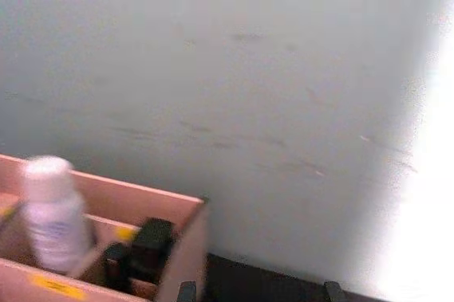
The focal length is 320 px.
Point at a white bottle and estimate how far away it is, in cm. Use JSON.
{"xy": [55, 216], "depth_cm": 25.2}
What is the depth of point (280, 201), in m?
0.40
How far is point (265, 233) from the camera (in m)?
0.43
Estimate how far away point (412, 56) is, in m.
0.29
